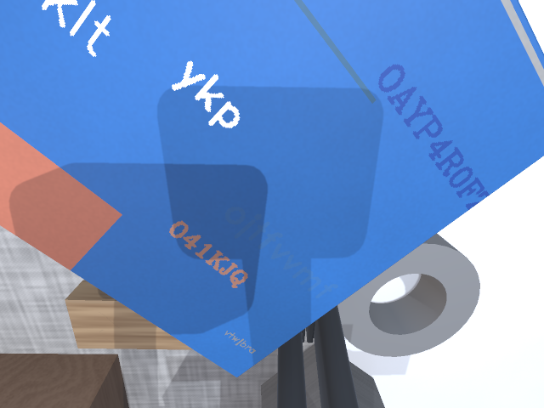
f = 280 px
**Question:** Let me know the depth of point [404, 297].
**Answer:** It's roughly 0.136 meters from the lens.

**Question:** Which sits in front relative to the camera, point [467, 325] or point [331, 287]?
**Answer:** point [331, 287]

**Question:** Give me the range from the camera to the box at [255, 147].
**Answer:** Its depth is about 0.048 meters.

**Question:** How much is the distance from point [528, 386] to the box at [255, 147]?
**Answer:** I'd say 0.234 meters.

**Question:** Estimate depth: point [433, 359].
**Answer:** 0.157 meters, roughly.

**Question:** please estimate depth for point [528, 386]
**Answer:** That's 0.170 meters.

